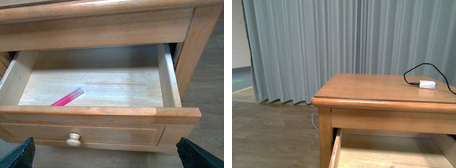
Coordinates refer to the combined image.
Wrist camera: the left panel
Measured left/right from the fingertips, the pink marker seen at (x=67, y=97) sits 5.5 centimetres left.
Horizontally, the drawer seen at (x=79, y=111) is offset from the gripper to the left.
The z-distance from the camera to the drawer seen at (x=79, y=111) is 24.6 centimetres.
